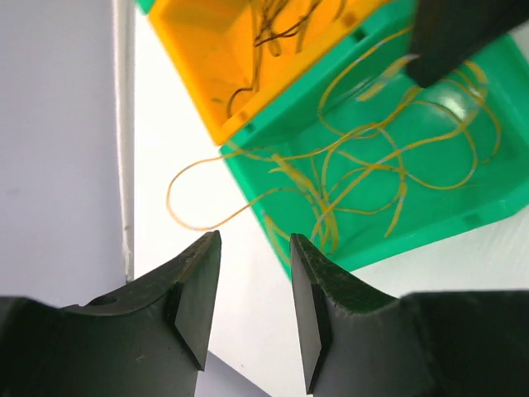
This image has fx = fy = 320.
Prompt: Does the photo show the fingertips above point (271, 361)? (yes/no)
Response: Yes

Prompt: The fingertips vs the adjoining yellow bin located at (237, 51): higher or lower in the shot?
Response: Lower

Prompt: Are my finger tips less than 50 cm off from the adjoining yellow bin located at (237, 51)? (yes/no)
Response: Yes

